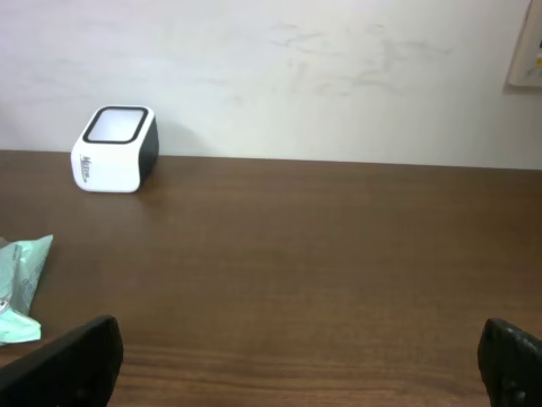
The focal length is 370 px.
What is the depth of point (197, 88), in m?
0.58
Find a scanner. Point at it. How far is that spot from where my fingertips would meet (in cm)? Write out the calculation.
Where the fingertips would meet: at (297, 337), depth ≈ 9.5 cm
Scanner: at (113, 149), depth ≈ 48.6 cm
Ahead = object depth − fingertip depth = 48.6 − 9.5 = 39.1 cm
Right of the fingertips ≈ -24.6 cm
Down from the fingertips ≈ -10.5 cm
Distance = √(ahead² + right² + down²) = √(39.1² + (-24.6)² + (-10.5)²) = 47.4 cm
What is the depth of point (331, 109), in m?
0.59
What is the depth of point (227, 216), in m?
0.47
